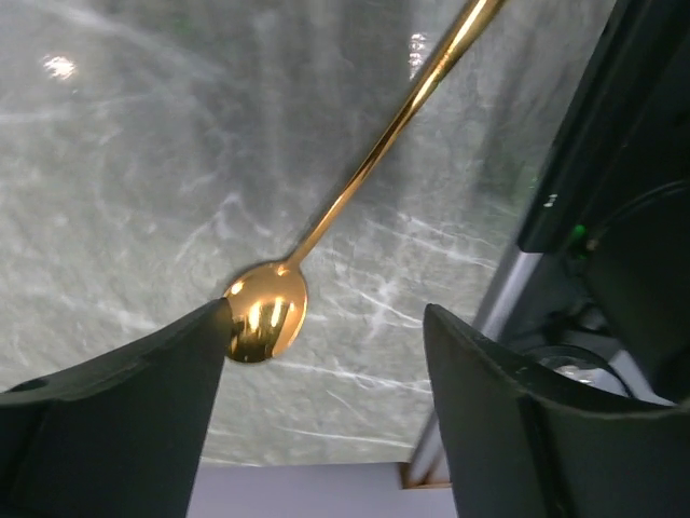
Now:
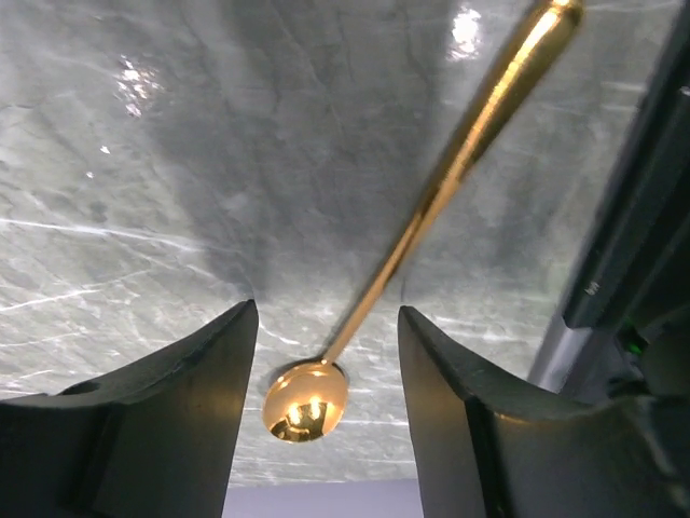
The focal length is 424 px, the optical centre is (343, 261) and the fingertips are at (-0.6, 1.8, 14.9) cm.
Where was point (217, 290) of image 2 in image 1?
[210, 140]
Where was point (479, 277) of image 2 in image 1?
[460, 170]
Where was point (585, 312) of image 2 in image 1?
[538, 235]
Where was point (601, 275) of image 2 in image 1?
[561, 184]
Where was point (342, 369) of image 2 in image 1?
[305, 279]
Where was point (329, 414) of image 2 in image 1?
[287, 323]
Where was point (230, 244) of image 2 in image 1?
[242, 77]
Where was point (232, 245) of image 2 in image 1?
[242, 80]
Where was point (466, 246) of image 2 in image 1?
[458, 127]
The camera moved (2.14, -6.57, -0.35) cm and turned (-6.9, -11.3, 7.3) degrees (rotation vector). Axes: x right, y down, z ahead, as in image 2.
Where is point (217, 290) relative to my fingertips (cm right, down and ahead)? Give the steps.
In image 1: (210, 140)
Lens distortion: small
Corrected for the turn = (210, 140) rotated by (6.9, 11.3, -7.3) degrees = (277, 102)
Parallax in y = 102 - 290 = -188 px
Pixels from centre = 102 - 261 = -159 px
Depth = (focal length · move down - pixels from centre · move ahead) / parallax = (424 · (-6.57) - (-159) · (-0.35)) / (-188) = (-2785.68 - 55.65) / (-188) = -2841.33 / (-188) = 15.1 cm
Right of the camera = (x - centre x) · depth / focal length = (217 - 343) · 15.1 / 424 = -4.5 cm
Down from the camera = (y - centre y) · depth / focal length = (290 - 261) · 15.1 / 424 = 1.0 cm
From the fingertips = (right, down, depth) - fingertips = (-4.5, 1.0, 15.1) - (-0.6, 1.8, 14.9) = (-3.9, -0.8, 0.2) cm
Between the fingers? maybe
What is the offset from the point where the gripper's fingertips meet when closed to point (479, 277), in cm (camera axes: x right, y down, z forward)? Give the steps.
In image 1: (460, 170)
Lens distortion: small
Corrected for the turn = (460, 170) rotated by (6.9, 11.3, -7.3) degrees = (545, 84)
Parallax in y = 84 - 277 = -193 px
Pixels from centre = 84 - 261 = -177 px
Depth = (focal length · move down - pixels from centre · move ahead) / parallax = (424 · (-6.57) - (-177) · (-0.35)) / (-193) = (-2785.68 - 61.95) / (-193) = -2847.63 / (-193) = 14.8 cm
Right of the camera = (x - centre x) · depth / focal length = (479 - 343) · 14.8 / 424 = 4.7 cm
Down from the camera = (y - centre y) · depth / focal length = (277 - 261) · 14.8 / 424 = 0.6 cm
From the fingertips = (right, down, depth) - fingertips = (4.7, 0.6, 14.8) - (-0.6, 1.8, 14.9) = (5.3, -1.2, -0.1) cm
Between the fingers? no
